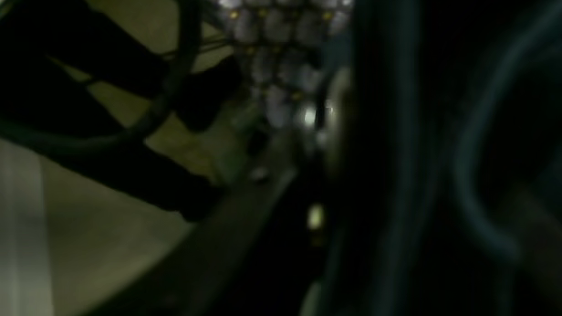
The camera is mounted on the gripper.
- Relative to the camera, is point (32, 201) nearer than point (285, 82)?
- nope
- Of point (254, 22) and point (36, 232), which sits deeper in the scene?
- point (36, 232)
- How far is point (254, 22) from point (52, 206)? A rough figure will do.
- about 1.5 m
